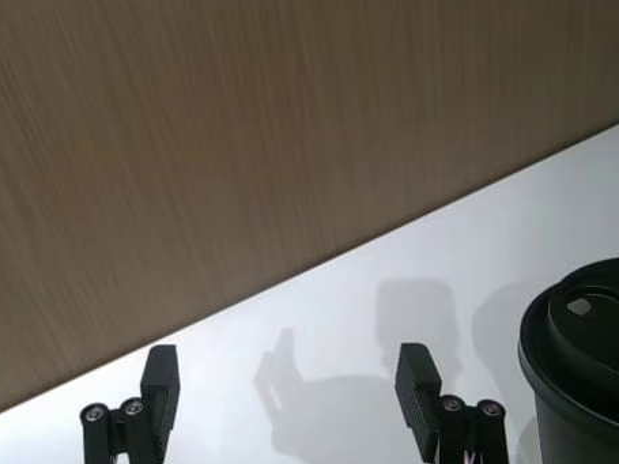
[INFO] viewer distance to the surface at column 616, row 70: 55.4 centimetres
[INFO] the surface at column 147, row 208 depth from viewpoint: 35.3 centimetres
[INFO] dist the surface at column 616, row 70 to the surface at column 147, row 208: 48.0 centimetres
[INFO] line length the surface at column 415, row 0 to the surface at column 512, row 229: 19.0 centimetres
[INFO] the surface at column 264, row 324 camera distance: 38.2 centimetres
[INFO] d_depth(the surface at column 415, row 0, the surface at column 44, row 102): 10.5 centimetres
